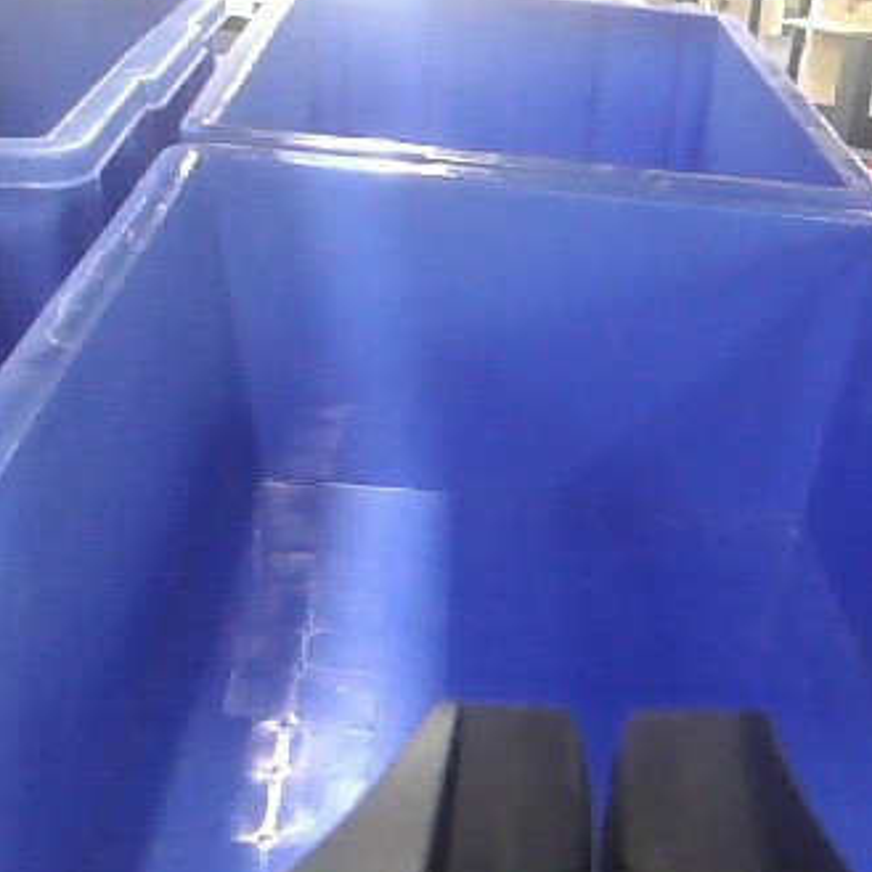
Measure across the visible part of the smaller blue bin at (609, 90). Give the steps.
Actual size ≈ 33.2 cm
Edge pixels: (233, 53), (813, 110)
Size in the image = √((813 − 233)² + (110 − 53)²) = 583 px
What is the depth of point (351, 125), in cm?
100.9
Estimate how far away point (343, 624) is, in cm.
56.5
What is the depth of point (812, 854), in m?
0.09
